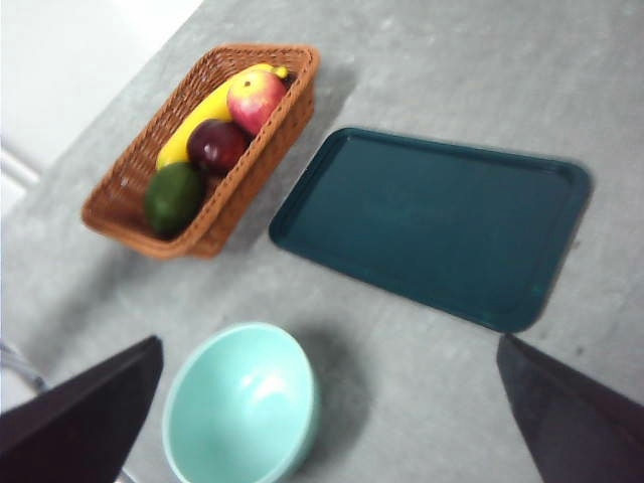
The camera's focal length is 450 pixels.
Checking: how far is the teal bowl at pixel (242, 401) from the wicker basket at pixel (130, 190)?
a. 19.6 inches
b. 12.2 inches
b. 12.2 inches
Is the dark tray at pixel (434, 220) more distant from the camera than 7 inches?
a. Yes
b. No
a. Yes
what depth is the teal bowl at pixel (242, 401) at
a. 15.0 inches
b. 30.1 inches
a. 15.0 inches
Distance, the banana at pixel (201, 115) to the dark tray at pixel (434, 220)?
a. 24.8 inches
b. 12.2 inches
b. 12.2 inches
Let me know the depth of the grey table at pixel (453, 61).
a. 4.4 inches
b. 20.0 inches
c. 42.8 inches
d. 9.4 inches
b. 20.0 inches
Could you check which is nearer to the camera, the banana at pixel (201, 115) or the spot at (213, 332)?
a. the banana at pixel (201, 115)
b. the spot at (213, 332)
b. the spot at (213, 332)
